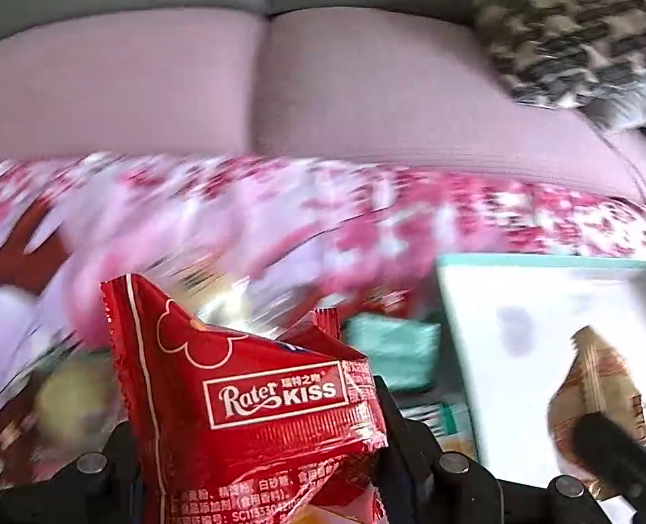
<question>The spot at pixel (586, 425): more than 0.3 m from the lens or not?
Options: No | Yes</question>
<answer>No</answer>
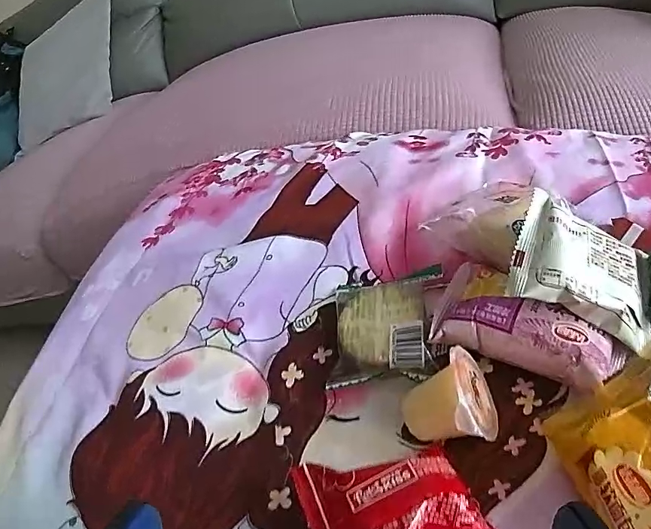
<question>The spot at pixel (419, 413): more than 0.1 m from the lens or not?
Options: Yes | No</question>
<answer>Yes</answer>
